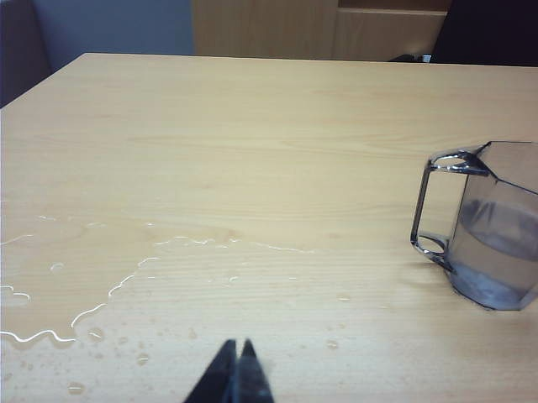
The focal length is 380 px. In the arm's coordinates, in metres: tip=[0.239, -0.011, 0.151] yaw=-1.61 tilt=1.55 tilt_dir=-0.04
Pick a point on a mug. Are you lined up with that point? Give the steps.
Mug: pixel (488, 259)
Spot straight below the gripper: below the picture
Offset right in the picture ≈ 0.153 m
Offset up in the picture ≈ 0.143 m
Picture right, in the arm's axes = (cos(yaw), sin(yaw)) = (cos(-1.61), sin(-1.61)) = (-0.039, -0.999)
Picture up, in the arm's axes = (-sin(yaw), cos(yaw)) = (0.999, -0.039)
Move = offset right * picture right + offset up * picture up = 0.153 * (-0.039, -0.999) + 0.143 * (0.999, -0.039) = (0.137, -0.158) m
Target = tip + move = (0.239, -0.011) + (0.137, -0.158) = (0.376, -0.169) m
Distance to move = sqrt(0.137^2 + (-0.158)^2) = 0.209 m
Lined up (within 0.02 m)? 0.209 >= 0.02, so no
